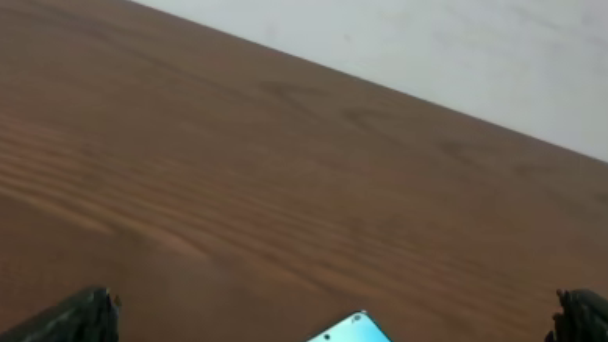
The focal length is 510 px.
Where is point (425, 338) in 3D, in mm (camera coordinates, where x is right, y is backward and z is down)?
(78, -325, 106)

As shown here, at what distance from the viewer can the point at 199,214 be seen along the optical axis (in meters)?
0.351

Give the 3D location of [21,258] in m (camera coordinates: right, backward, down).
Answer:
(-0.151, -0.284, 0.046)

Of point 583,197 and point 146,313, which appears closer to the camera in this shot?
point 146,313

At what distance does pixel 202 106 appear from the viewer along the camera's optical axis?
45.6cm

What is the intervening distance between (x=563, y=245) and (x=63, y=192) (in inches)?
16.43

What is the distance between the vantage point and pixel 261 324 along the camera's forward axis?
298 mm

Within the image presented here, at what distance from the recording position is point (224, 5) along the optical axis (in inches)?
22.88

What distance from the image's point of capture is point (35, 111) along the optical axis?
38.3 cm

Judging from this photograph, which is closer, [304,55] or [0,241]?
[0,241]

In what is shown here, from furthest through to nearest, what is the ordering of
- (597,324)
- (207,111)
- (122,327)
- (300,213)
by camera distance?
(207,111) > (300,213) > (122,327) > (597,324)

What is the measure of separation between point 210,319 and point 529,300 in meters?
0.245

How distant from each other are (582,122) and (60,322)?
2.221 ft

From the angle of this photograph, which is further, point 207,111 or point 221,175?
point 207,111

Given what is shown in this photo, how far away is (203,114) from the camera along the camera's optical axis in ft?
1.470

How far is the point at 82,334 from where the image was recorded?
3.59 inches

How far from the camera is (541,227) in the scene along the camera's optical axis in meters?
0.473

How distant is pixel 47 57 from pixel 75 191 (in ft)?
0.569

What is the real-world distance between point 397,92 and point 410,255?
0.942 feet

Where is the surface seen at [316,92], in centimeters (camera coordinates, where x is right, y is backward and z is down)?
(1.4, -54.9, -8.5)

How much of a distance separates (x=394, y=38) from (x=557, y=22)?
0.188m

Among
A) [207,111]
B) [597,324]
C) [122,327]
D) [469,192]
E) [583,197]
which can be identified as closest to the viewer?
[597,324]

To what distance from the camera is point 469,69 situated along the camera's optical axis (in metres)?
0.599
